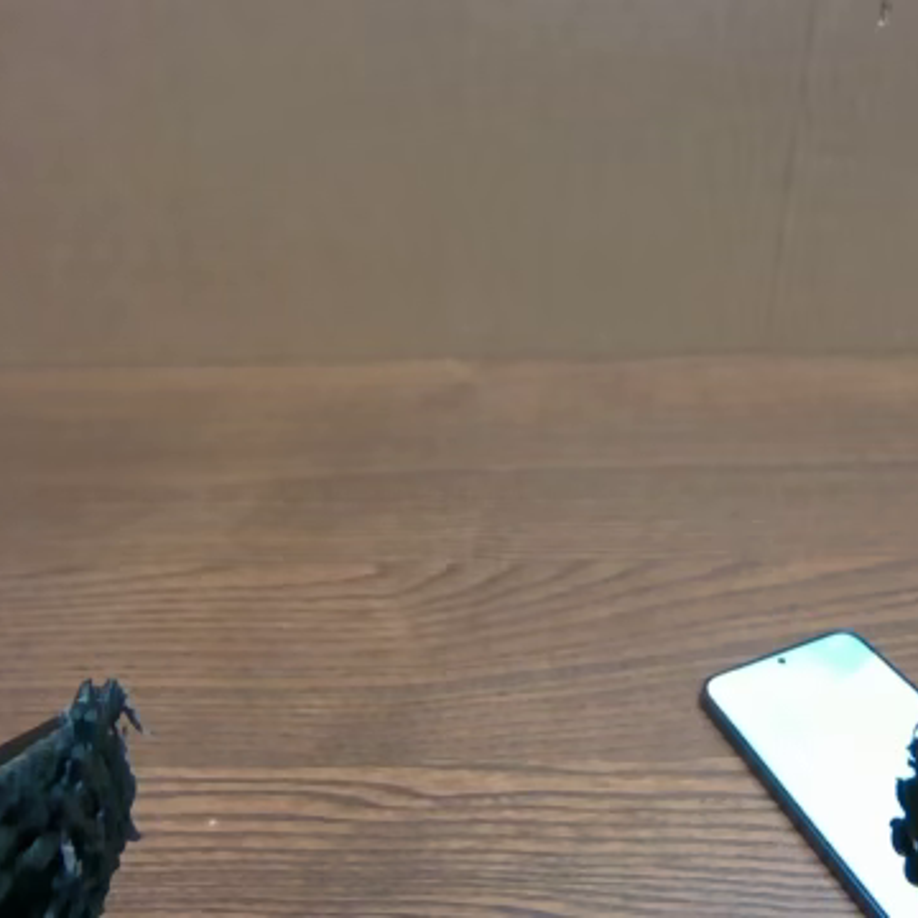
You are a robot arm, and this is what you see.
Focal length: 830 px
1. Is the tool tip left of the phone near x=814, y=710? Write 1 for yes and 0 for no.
1
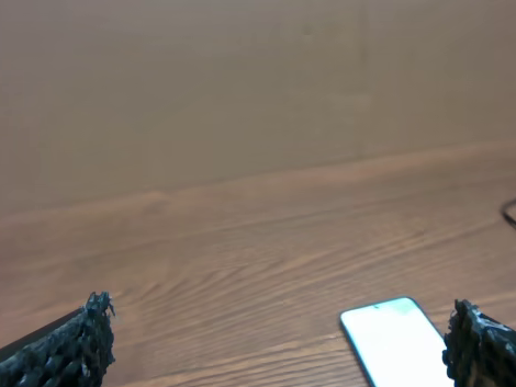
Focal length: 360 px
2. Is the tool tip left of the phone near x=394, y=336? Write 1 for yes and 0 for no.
1
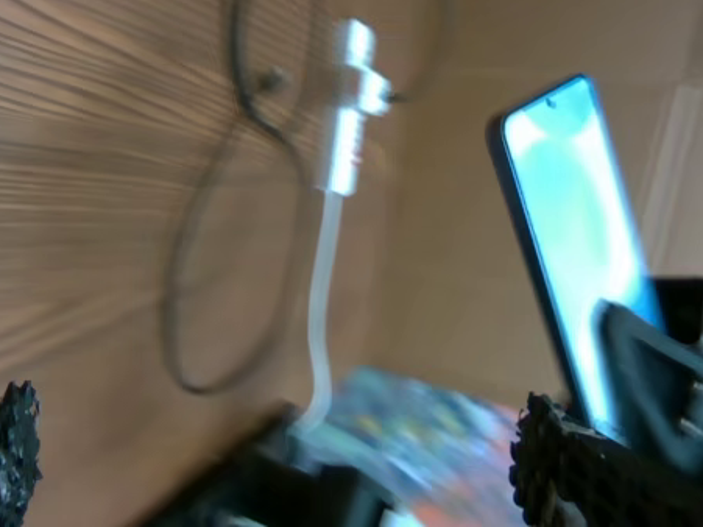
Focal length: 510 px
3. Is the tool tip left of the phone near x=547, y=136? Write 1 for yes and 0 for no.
1
